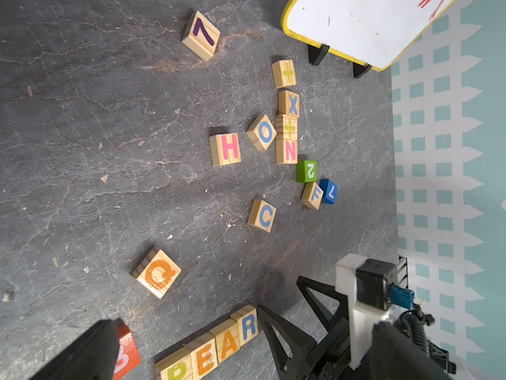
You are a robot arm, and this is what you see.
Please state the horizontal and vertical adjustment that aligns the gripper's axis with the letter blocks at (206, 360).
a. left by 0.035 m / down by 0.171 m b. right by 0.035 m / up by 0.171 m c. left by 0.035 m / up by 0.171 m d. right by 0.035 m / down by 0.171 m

a.

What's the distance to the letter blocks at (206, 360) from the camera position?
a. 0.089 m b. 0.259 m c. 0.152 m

b.

